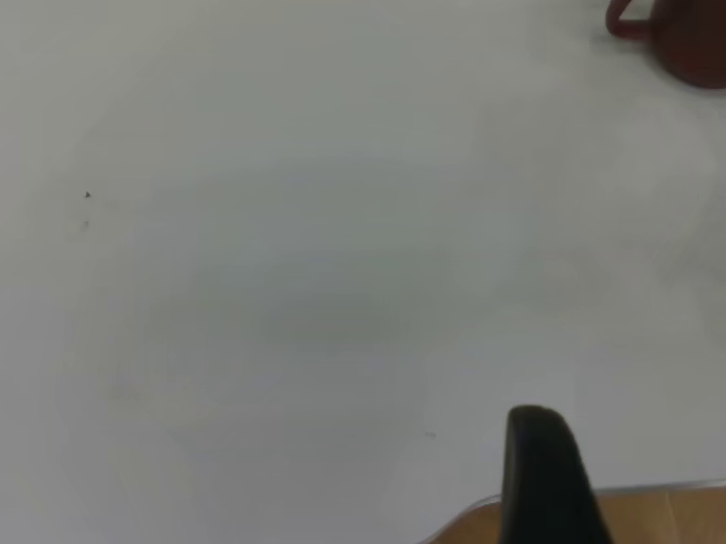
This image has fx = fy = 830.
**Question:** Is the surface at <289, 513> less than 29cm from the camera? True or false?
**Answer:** False

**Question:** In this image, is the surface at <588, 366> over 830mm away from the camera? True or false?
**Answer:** False

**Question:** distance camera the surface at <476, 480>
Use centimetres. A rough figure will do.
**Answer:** Roughly 47cm.

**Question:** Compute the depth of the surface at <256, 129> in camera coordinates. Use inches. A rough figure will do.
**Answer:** About 22in from the camera.

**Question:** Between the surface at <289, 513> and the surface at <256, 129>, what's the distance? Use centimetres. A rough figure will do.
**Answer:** Estimated: 25cm.

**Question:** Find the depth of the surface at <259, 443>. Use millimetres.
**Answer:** The surface at <259, 443> sits about 476mm away.

